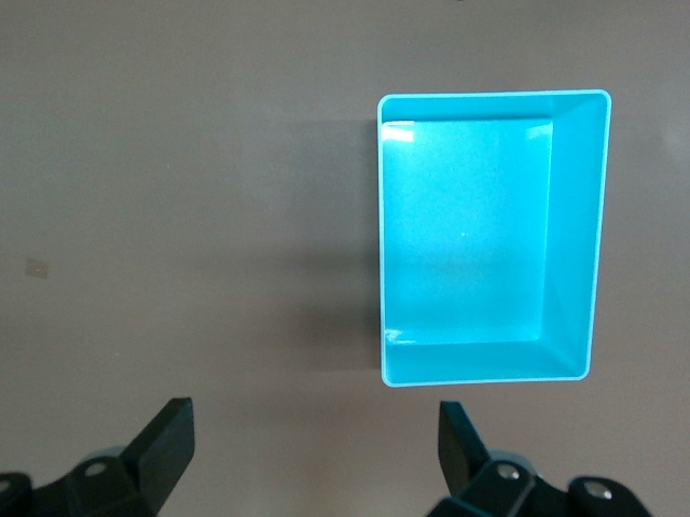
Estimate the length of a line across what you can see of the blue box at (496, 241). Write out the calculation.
Real size ≈ 31.7 cm
Edge pixels: (494, 93), (498, 380)
Size in pixels = √((498 - 494)² + (380 - 93)²) = 287 px
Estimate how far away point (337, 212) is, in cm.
54.2
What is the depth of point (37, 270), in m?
0.55
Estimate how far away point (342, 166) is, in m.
0.53
